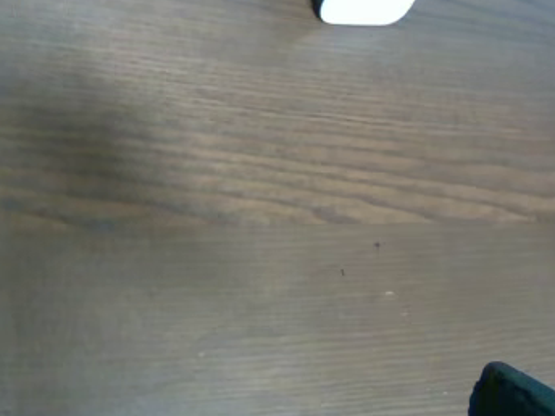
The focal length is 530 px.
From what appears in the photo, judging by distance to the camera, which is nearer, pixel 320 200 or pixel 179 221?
pixel 179 221

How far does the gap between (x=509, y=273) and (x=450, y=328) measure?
3.08 inches

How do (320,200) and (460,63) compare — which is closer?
(320,200)

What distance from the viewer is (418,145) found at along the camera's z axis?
0.448 meters

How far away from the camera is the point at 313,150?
0.406m

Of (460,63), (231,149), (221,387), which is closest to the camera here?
(221,387)

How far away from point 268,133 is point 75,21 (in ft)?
0.537

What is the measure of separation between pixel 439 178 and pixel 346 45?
5.41 inches

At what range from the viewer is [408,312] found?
15.17 inches

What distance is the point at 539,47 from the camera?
22.13 inches

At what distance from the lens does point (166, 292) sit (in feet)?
1.056

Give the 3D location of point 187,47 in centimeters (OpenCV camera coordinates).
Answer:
(-6.9, -12.3, 39.6)

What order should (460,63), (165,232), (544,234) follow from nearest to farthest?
(165,232) < (544,234) < (460,63)

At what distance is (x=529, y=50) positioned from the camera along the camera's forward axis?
55.4cm

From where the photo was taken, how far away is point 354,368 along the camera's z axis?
0.353 metres

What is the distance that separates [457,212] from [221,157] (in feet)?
0.649

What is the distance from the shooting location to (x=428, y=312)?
0.391 m

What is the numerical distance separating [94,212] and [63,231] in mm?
23

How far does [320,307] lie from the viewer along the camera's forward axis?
36.0cm

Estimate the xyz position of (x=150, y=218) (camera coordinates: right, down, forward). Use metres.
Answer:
(-0.083, 0.007, 0.336)

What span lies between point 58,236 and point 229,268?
110 millimetres

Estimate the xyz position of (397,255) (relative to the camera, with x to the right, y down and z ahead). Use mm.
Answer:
(87, 35, 399)
